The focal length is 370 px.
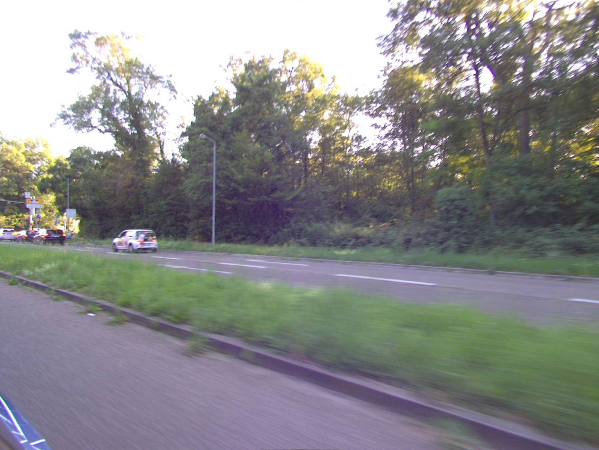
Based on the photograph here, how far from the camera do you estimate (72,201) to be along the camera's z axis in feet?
149

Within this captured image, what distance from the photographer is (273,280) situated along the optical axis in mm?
10783

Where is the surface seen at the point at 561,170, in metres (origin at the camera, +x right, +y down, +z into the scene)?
(12.67, -2.55, 17.91)

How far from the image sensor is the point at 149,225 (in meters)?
38.7

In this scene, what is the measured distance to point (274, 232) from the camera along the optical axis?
92.1 feet

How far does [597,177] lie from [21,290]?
23312 mm

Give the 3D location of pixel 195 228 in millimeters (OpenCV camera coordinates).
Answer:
(-8976, 252, 32239)

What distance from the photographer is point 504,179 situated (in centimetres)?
1968

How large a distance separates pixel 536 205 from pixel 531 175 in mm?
1475

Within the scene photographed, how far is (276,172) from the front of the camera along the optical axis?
26158 millimetres

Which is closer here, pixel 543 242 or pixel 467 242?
pixel 543 242

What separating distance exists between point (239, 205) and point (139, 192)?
18.7m

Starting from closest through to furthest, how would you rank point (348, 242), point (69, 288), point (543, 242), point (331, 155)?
point (69, 288) → point (543, 242) → point (348, 242) → point (331, 155)

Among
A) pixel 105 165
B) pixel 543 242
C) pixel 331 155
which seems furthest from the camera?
pixel 105 165

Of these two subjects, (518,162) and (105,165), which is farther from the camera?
(105,165)

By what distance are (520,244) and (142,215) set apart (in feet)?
118

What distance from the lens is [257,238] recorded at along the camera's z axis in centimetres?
2940

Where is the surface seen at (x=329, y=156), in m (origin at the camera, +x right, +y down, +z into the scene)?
(3.16, -7.02, 39.23)

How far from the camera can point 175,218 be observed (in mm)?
34325

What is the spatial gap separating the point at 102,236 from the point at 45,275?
39458 mm

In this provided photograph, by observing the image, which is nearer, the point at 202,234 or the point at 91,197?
the point at 202,234

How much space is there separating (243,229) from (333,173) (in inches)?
752

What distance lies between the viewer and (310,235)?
24328mm
